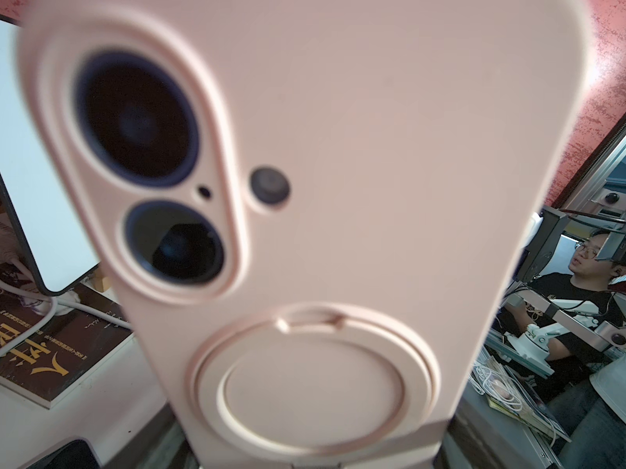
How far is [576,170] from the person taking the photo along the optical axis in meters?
0.646

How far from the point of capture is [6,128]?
28.4 centimetres

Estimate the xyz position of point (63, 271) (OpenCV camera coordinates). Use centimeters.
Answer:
(-33.3, 4.7, 35.6)

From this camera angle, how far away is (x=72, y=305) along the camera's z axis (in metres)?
0.384

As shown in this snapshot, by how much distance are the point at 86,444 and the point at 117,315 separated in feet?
0.555

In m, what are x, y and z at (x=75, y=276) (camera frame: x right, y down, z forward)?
(-0.335, 0.055, 0.375)

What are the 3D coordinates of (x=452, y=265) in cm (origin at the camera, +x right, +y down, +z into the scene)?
(2.4, 0.5, 4.6)

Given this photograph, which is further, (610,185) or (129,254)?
(610,185)

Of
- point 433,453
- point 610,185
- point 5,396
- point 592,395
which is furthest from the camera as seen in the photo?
point 592,395

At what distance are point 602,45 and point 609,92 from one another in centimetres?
9.6

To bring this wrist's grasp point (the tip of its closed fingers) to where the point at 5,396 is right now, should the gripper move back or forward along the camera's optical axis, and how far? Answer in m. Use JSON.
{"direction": "forward", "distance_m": 0.192}

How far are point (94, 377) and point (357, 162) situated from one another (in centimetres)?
45.4

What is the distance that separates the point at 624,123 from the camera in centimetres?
59.6

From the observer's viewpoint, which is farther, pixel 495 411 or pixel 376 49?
pixel 495 411

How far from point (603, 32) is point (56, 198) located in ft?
3.439

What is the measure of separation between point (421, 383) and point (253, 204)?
0.159 ft

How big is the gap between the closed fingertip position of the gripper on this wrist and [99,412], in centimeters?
36.7

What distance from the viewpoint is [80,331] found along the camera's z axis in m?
0.365

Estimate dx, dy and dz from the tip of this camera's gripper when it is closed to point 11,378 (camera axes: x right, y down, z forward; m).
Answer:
(-0.330, 0.097, 0.196)

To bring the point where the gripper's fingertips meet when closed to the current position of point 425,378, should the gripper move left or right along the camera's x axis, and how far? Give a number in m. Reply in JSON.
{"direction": "right", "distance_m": 0.022}

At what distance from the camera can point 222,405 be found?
59 millimetres

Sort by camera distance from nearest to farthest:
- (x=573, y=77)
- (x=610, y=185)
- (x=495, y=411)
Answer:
1. (x=573, y=77)
2. (x=610, y=185)
3. (x=495, y=411)

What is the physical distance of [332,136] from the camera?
40 mm

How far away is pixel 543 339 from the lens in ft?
3.799

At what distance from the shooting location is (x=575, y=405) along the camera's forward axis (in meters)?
1.124

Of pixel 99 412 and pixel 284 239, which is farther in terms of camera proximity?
pixel 99 412
